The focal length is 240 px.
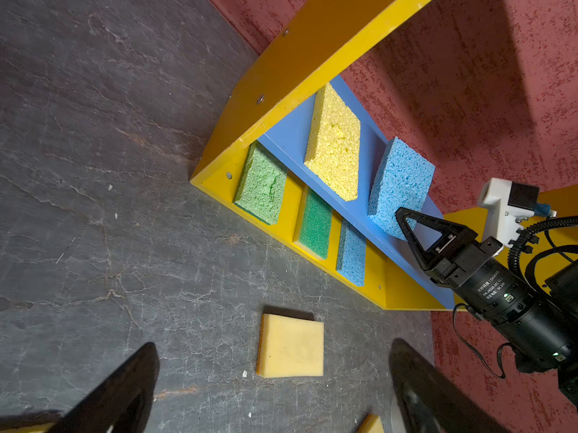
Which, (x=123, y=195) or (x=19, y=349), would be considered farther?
(x=123, y=195)

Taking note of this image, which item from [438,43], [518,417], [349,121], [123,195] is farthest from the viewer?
[518,417]

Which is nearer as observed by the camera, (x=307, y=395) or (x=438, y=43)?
(x=307, y=395)

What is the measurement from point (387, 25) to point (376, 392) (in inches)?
22.16

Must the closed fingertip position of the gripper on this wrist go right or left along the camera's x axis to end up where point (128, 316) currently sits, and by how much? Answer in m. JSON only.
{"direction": "left", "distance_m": 0.153}

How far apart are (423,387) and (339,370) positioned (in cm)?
41.0

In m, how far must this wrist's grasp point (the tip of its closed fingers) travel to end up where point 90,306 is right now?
0.22

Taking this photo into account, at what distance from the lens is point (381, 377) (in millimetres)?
518

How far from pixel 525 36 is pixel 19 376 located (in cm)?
73.4

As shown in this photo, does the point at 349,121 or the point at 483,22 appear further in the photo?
the point at 483,22

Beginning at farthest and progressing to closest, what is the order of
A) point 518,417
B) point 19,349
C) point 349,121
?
point 518,417, point 349,121, point 19,349

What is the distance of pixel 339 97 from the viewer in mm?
312

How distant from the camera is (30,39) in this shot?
0.739ft

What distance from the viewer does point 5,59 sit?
0.685 feet

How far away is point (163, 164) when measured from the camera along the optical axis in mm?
293

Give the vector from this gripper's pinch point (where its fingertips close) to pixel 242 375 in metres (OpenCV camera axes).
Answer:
(-0.053, 0.136, 0.210)

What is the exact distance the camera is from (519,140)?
56.0 cm

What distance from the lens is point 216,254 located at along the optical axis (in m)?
0.32

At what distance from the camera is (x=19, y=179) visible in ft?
0.65

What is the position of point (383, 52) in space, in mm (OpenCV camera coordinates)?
(173, -284, 462)

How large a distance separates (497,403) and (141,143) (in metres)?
0.95

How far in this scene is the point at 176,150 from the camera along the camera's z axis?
1.017 feet

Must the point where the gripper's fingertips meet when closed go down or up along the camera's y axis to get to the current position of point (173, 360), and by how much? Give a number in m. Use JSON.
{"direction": "down", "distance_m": 0.094}

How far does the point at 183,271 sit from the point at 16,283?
0.14 m

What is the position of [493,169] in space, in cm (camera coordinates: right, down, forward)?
(50.6, -10.9, 64.0)

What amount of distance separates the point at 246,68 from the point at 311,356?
1.543ft

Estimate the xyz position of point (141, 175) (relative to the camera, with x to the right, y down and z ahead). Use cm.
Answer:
(-17.1, -4.5, 27.2)
